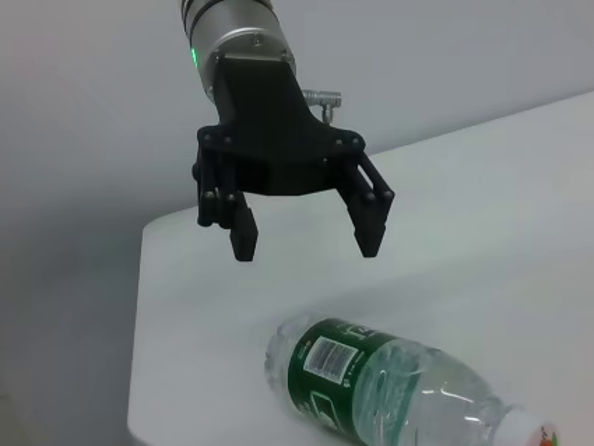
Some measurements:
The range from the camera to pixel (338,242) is 29.0 inches.
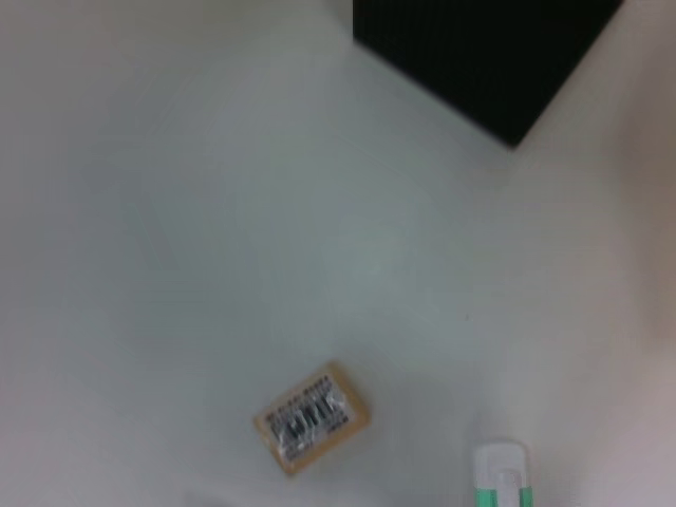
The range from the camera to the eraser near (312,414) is 8.0 inches.
